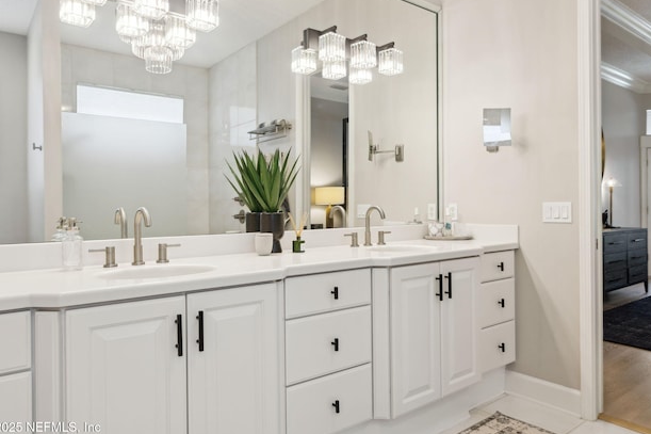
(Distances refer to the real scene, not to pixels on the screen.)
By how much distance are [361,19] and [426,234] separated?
1376mm

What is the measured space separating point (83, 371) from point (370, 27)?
7.71ft

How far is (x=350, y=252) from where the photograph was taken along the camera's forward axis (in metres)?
2.18

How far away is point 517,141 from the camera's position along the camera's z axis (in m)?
2.58

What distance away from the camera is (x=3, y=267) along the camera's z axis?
1.58m

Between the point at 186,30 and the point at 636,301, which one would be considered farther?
the point at 636,301

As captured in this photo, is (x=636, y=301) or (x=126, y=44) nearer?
(x=126, y=44)

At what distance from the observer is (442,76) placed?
2.95 m

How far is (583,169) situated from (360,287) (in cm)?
134

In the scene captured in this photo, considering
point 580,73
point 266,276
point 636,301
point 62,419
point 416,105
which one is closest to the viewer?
point 62,419

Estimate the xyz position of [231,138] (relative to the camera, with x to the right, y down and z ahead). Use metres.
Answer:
(-0.44, -0.37, 2.12)

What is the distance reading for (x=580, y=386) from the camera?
232 cm

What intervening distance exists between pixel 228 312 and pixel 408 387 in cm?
94

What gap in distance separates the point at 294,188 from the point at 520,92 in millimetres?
1382

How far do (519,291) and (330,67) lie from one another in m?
1.66

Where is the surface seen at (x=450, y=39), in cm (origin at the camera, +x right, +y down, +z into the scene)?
(80, -113, 292)

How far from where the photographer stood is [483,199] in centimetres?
274

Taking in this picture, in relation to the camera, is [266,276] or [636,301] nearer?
[266,276]

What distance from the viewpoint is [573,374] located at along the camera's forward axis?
92.5 inches

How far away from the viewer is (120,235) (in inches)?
72.1

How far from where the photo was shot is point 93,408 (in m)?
1.22

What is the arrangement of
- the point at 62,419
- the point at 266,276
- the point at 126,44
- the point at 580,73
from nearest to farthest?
the point at 62,419, the point at 266,276, the point at 126,44, the point at 580,73

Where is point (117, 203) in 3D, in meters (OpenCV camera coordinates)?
(-0.84, -0.06, 1.84)
